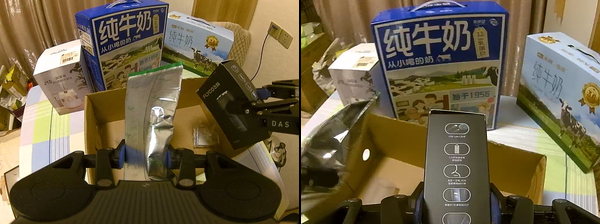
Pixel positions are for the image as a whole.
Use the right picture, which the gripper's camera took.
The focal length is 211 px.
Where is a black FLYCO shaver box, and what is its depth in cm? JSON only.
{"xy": [457, 176], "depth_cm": 11.8}
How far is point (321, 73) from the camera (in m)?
0.960
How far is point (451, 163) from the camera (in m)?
0.122
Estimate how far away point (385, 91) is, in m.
0.430
